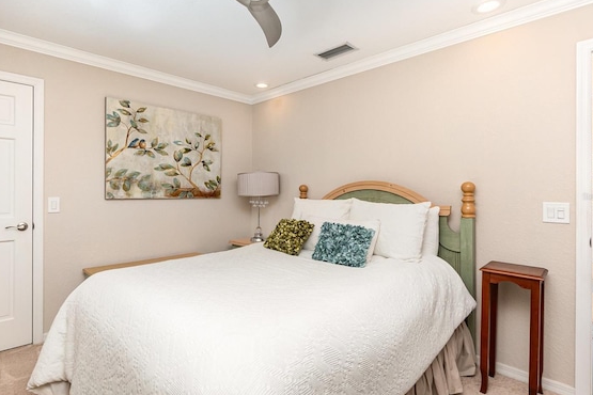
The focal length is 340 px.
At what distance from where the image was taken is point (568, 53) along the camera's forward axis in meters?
2.22

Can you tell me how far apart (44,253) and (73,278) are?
320 mm

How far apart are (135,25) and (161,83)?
1.10 meters

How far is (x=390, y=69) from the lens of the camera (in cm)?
305

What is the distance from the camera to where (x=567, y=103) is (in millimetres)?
2220

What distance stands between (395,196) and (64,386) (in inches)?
105

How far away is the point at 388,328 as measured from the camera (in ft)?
5.35

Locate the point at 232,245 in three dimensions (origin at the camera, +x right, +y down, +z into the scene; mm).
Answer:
(-781, 576, 4083)

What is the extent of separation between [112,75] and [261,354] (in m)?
3.07

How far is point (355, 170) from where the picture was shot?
10.9ft

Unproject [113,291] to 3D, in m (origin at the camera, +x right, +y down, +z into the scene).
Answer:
(-0.96, 0.50, 1.74)

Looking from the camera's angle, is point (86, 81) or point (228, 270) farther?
point (86, 81)

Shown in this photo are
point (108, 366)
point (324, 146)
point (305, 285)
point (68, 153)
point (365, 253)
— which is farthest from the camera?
point (324, 146)

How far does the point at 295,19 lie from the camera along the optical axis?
94.5 inches

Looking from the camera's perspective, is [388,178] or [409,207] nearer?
[409,207]

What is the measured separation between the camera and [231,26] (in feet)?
8.13

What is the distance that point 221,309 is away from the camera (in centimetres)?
146

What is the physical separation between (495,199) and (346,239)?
1101 millimetres

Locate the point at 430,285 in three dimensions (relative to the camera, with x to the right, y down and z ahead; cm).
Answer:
(80, 53, 209)

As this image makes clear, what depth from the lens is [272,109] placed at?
4.12 metres

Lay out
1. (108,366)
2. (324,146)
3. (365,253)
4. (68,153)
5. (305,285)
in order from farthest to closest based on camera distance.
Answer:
(324,146) → (68,153) → (365,253) → (305,285) → (108,366)

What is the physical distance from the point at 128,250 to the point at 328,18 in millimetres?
2708
